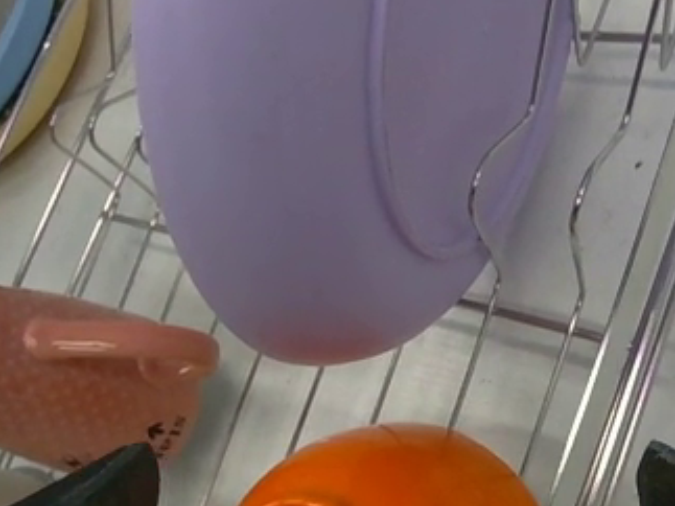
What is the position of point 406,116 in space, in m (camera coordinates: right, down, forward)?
(0.015, -0.030, 0.183)

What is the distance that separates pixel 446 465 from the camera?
0.753 feet

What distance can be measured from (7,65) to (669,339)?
37.4 centimetres

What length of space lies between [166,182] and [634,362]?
106mm

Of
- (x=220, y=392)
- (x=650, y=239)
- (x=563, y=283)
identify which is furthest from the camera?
(x=220, y=392)

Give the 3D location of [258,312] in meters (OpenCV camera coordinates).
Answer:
(-0.018, 0.014, 0.186)

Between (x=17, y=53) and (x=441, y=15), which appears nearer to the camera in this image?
(x=441, y=15)

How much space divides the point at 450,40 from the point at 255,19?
0.058 metres

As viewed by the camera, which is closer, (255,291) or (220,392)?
(255,291)

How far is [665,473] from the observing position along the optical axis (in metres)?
0.128

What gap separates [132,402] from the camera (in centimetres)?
30.2

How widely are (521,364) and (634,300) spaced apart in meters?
0.125

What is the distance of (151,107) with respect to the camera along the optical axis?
15.3 centimetres

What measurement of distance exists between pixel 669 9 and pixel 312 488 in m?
0.219

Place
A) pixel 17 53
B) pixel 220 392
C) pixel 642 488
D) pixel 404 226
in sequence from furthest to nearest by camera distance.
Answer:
pixel 17 53 > pixel 220 392 > pixel 404 226 > pixel 642 488

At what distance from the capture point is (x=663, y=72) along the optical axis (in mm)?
300

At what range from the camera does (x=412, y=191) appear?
19.5 centimetres

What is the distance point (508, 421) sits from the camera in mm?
281

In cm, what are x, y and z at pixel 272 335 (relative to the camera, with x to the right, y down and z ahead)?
(-1.5, 2.0, 19.5)

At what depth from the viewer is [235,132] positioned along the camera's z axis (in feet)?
0.513

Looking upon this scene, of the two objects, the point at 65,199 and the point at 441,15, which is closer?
the point at 441,15

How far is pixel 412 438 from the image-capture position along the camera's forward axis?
24.4 centimetres

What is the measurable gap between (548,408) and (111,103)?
0.319m
